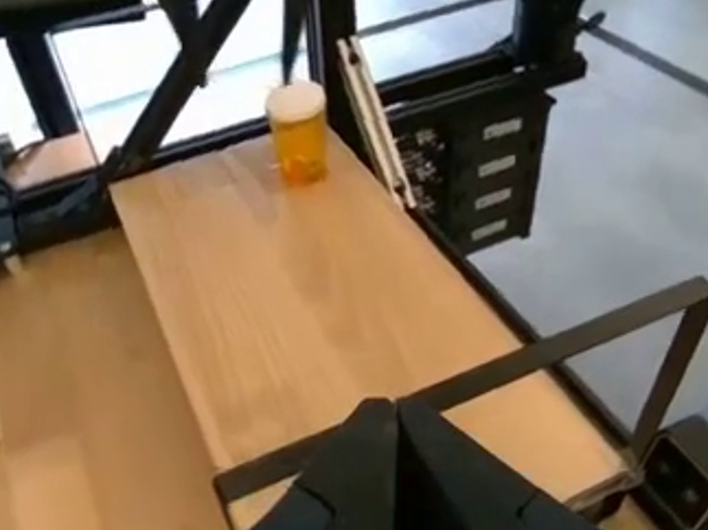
The camera is separated from point 369,136 by 618 millimeters.
The camera is separated from point 406,29 by 2938 millimeters.
The camera is separated from point 130,139 by 603 millimeters.
The camera is separated from point 220,101 by 682 millimeters.
The camera is separated from point 301,99 by 541 millimeters.
